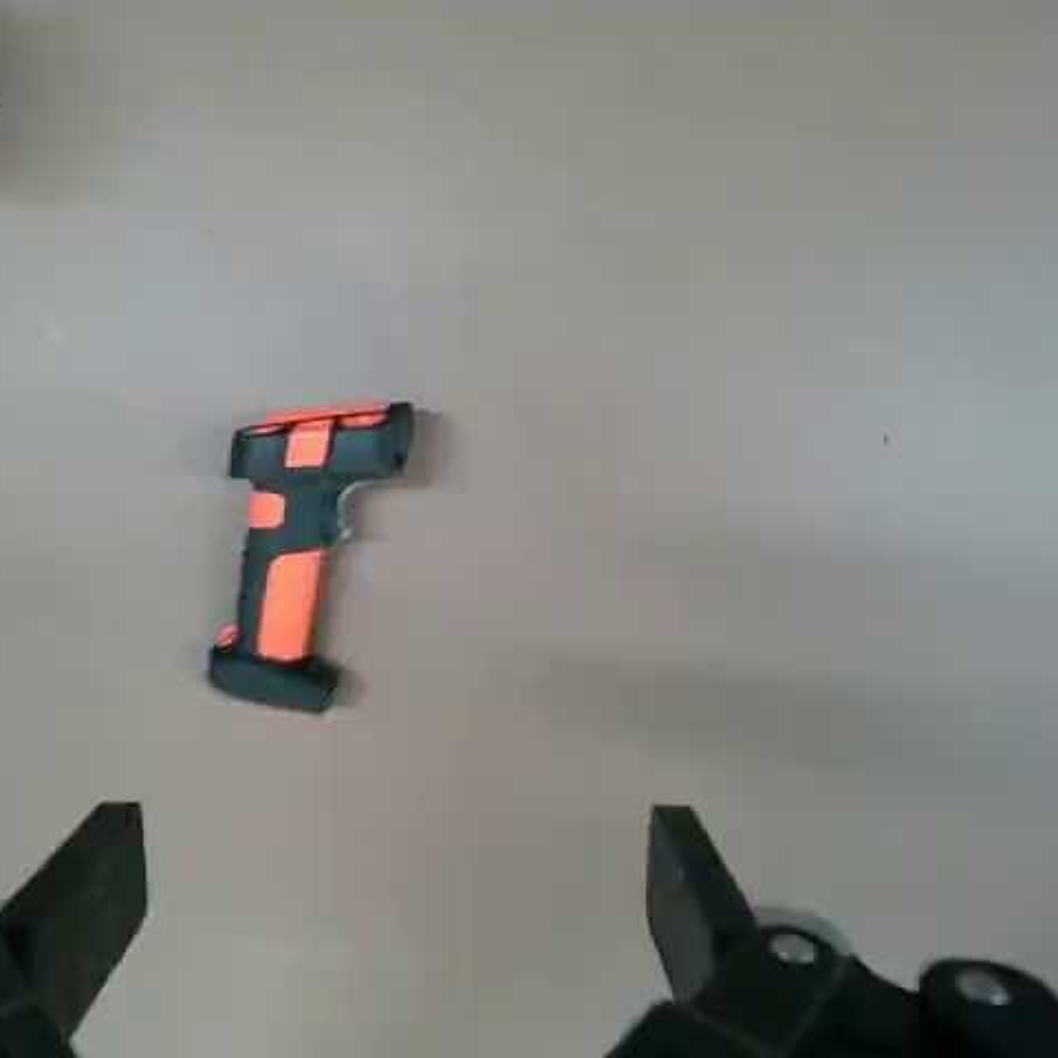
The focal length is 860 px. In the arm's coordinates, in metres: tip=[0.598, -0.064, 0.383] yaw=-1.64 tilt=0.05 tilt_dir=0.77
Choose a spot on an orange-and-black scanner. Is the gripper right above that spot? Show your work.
Orange-and-black scanner: pixel (303, 457)
Where the gripper would land: (467, 567)
Offset right in the picture ≈ -0.087 m
Offset up in the picture ≈ 0.067 m
Picture right, in the arm's axes = (cos(yaw), sin(yaw)) = (cos(-1.64), sin(-1.64)) = (-0.069, -0.998)
Picture up, in the arm's axes = (-sin(yaw), cos(yaw)) = (0.998, -0.069)
Move = offset right × picture right + offset up × picture up = -0.087 × (-0.069, -0.998) + 0.067 × (0.998, -0.069) = (0.073, 0.082) m
New position = tip + move = (0.598, -0.064) + (0.073, 0.082) = (0.671, 0.018) m
Length of the move = √(0.073² + 0.082²) = 0.110 m
Lined up (within 0.02 m)? 0.110 ≥ 0.02, so no
